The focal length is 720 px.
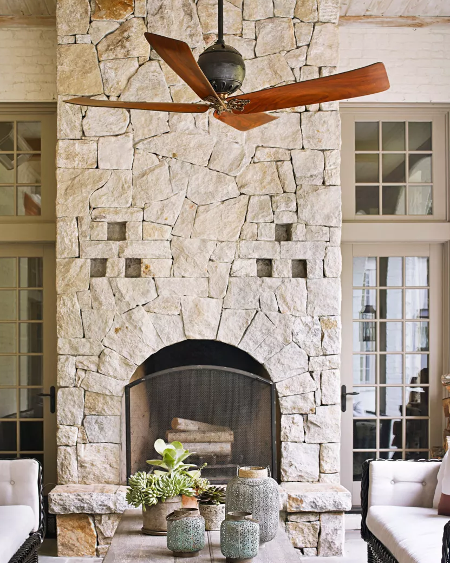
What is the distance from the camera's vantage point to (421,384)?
5.40 m

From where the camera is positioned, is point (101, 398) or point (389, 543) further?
point (101, 398)

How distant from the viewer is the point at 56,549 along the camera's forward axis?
15.5 feet

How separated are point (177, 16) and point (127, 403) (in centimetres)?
258

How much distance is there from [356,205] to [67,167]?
2133 millimetres

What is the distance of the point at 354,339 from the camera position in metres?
5.40

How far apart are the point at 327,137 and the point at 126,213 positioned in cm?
141

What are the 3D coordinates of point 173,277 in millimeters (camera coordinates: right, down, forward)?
(-337, -28, 4716)

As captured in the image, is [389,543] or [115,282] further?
[115,282]

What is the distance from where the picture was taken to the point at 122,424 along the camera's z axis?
4753mm

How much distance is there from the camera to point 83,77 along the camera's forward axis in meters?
4.73

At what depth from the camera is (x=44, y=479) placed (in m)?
5.25

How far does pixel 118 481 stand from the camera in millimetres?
4683

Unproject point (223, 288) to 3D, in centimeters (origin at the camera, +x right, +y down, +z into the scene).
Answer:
(-1, 4, 473)

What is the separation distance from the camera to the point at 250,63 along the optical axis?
4.79 meters

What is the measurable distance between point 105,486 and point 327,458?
145cm

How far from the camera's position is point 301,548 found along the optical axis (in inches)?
181

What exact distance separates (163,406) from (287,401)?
821 millimetres

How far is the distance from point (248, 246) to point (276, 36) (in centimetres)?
141

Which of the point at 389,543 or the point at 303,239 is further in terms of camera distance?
the point at 303,239

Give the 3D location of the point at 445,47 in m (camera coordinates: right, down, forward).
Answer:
(1.62, -1.72, 5.39)
